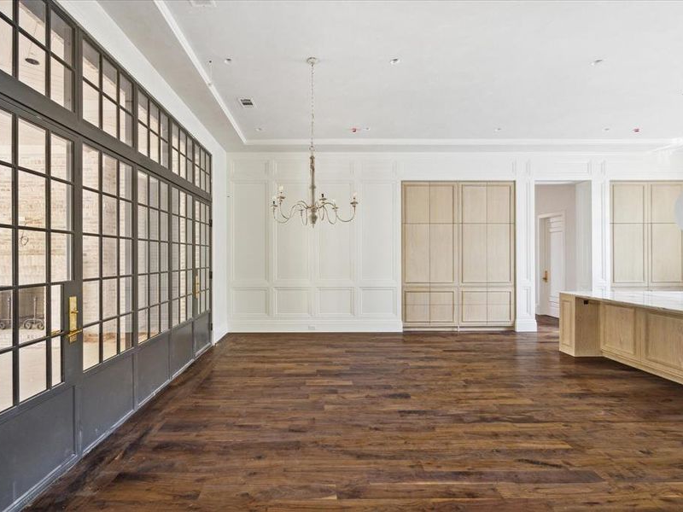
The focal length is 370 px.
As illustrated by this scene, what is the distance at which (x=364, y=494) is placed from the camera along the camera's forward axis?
2146 millimetres

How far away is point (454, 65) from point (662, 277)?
5.90 meters

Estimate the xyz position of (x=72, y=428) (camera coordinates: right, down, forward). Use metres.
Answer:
(-1.75, 1.12, 2.37)

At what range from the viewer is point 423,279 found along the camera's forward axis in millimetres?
6736

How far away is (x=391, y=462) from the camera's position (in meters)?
2.47

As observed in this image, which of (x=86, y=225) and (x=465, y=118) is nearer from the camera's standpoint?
(x=86, y=225)

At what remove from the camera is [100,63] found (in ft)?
9.00

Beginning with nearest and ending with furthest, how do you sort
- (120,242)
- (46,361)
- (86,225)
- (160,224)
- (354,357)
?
(46,361) < (86,225) < (120,242) < (160,224) < (354,357)

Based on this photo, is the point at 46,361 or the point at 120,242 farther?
the point at 120,242

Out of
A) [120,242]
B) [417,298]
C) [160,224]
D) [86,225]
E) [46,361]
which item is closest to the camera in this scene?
[46,361]

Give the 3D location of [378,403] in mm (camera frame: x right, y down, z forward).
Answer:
(340, 1364, 3463)

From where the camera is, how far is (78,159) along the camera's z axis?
2.43m

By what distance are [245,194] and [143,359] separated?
3.80m

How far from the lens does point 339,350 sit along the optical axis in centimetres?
543

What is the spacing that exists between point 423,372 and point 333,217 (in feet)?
10.5

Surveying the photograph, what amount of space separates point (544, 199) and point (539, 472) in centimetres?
760

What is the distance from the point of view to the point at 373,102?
4730 mm

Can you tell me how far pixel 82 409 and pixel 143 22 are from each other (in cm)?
286

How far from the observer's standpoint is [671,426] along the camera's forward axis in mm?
3073

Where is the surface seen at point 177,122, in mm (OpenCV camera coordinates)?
(-1902, -1543, 4252)

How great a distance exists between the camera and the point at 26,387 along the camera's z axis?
2.00 m

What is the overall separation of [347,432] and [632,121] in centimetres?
588

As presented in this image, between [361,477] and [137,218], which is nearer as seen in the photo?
[361,477]
